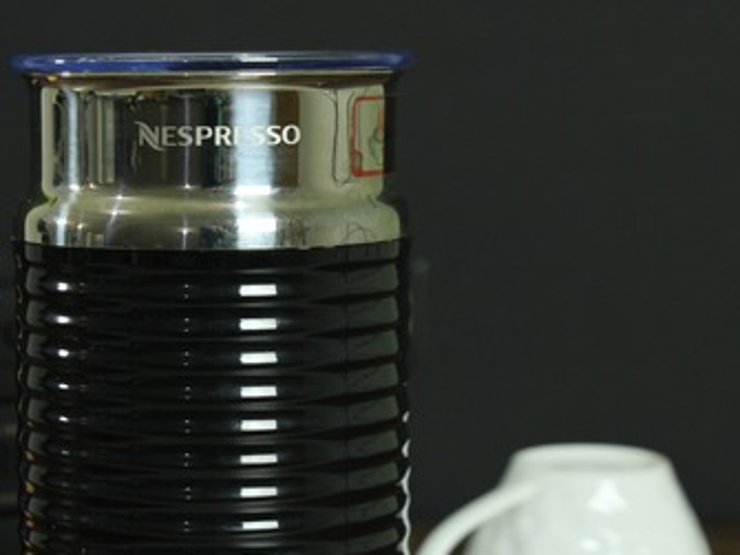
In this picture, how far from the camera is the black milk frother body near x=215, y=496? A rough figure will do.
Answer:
681 mm from the camera.
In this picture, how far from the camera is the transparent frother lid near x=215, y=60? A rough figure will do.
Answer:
665 mm from the camera.
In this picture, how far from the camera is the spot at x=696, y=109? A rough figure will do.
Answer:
1106 mm from the camera.
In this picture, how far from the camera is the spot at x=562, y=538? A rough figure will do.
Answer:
862 mm from the camera.
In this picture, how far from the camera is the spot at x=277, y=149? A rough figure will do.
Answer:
672 mm from the camera.
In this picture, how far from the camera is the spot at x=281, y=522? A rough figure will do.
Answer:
685 mm from the camera.
